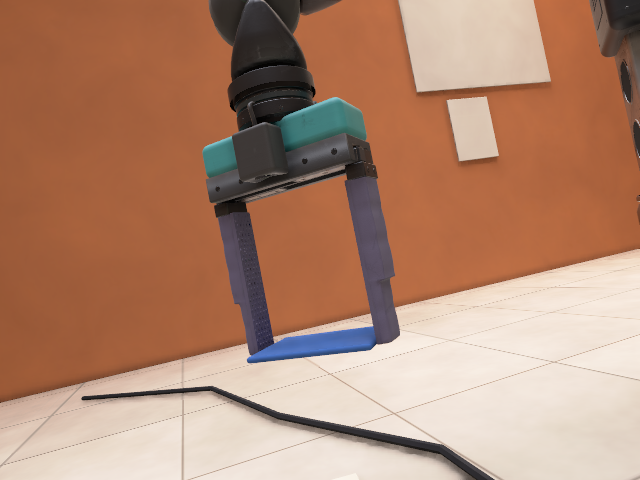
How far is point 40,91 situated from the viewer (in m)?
1.630

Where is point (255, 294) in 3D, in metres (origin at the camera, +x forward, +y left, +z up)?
(0.374, 0.054, -0.046)

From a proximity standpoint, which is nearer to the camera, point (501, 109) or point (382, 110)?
point (382, 110)

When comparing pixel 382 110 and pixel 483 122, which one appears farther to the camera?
pixel 483 122

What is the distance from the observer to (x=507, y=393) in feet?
2.411

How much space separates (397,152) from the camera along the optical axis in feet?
6.677

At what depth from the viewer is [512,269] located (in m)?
2.158

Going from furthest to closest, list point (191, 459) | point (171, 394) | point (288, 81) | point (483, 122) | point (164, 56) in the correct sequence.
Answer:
point (483, 122) > point (164, 56) > point (171, 394) > point (191, 459) > point (288, 81)

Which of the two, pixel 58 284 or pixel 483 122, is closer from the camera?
pixel 58 284

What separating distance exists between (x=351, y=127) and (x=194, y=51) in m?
1.722

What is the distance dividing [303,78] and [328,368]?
2.963 ft

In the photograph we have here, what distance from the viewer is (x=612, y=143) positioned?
7.951ft

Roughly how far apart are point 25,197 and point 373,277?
1.678m

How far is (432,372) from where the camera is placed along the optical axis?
0.926m

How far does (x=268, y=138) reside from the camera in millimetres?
312

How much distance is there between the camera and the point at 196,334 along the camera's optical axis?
5.606 ft

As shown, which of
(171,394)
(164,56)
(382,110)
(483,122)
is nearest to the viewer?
(171,394)

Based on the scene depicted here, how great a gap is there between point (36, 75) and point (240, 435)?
61.25 inches

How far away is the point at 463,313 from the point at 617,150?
163.1cm

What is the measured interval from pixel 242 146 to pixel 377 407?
1.997 ft

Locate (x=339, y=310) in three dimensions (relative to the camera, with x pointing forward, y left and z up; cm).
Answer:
(188.4, -8.2, -29.7)

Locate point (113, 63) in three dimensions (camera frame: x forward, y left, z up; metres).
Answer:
(1.713, 0.792, 0.677)

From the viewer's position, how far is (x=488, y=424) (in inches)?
24.96
